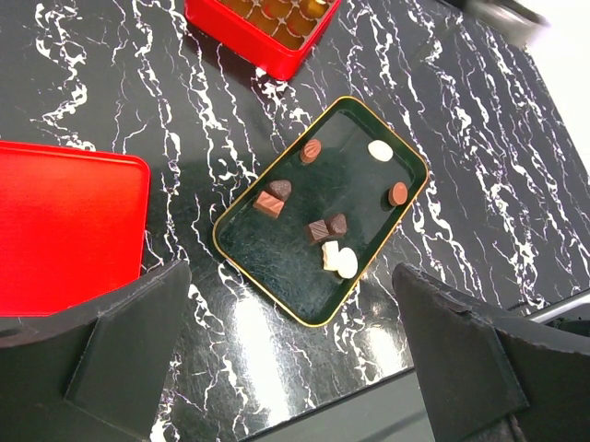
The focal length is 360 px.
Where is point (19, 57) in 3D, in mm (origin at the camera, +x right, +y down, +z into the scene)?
(-333, -201, 429)

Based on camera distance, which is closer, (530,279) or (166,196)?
(166,196)

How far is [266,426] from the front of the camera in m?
0.40

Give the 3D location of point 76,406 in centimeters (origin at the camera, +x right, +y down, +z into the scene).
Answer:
(-4.3, 3.6, 6.9)

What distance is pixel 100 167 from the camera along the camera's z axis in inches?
16.55

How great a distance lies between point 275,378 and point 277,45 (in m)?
0.43

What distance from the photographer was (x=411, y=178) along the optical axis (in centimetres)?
55.8

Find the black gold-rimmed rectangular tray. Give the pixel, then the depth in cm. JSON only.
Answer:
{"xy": [259, 253], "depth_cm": 45.0}

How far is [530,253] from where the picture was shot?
0.60 meters

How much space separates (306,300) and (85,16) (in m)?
0.47

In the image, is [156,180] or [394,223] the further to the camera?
[394,223]

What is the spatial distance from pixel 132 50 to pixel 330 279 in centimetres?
40.4

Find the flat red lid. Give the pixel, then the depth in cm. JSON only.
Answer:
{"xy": [64, 231], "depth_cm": 39.0}

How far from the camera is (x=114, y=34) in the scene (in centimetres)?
47.5

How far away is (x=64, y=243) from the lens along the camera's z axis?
387 mm

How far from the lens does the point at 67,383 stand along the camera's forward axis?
66 millimetres

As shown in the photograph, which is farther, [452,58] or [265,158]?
[452,58]

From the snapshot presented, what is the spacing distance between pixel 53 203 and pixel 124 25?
266 millimetres

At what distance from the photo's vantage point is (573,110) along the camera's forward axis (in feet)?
2.42
